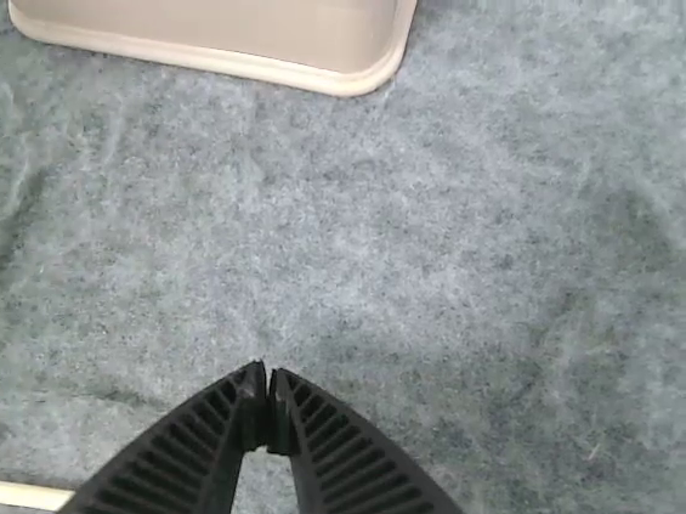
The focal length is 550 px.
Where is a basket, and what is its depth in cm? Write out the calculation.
Position in the image: (225, 37)
Edge pixels: (74, 47), (404, 47)
Span in pixels = 404 - 74 = 330 px
Physical span ≈ 11.6 cm
Distance = focal length · physical span / span in pixels = 550 · 11.6 / 330 = 19.3 cm
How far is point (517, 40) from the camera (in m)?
0.182
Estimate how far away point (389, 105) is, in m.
0.180
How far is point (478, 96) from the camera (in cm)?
17.8
